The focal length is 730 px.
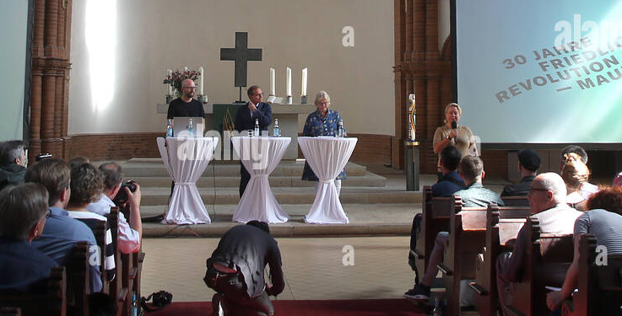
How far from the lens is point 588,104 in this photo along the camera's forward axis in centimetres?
889

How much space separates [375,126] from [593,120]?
4.71m

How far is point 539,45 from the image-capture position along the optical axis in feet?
29.0

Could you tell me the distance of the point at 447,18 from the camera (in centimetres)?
1149

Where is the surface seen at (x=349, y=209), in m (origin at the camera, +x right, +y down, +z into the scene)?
(0.45, 0.61, 8.78)

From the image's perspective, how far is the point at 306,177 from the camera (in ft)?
27.5

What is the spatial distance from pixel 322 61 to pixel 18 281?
11.6m

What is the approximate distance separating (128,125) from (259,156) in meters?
6.09

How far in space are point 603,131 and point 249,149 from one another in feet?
13.9

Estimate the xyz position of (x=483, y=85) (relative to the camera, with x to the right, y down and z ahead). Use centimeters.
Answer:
(200, -85, 898)

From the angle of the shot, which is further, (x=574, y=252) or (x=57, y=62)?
(x=57, y=62)

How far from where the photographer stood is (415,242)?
513cm

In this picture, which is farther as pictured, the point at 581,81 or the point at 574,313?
the point at 581,81

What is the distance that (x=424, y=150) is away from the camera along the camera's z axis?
39.0 ft

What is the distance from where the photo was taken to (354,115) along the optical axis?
1341cm

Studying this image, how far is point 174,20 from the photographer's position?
13.3 meters

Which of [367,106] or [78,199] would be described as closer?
[78,199]

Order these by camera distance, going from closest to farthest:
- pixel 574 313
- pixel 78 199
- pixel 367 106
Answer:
1. pixel 574 313
2. pixel 78 199
3. pixel 367 106

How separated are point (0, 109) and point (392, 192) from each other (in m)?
4.84

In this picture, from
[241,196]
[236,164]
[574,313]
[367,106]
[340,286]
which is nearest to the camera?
[574,313]

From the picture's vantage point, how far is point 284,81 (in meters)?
13.6

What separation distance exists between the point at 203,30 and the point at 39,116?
3.92 meters

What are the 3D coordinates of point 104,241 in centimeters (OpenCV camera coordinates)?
(-85, 34, 293)
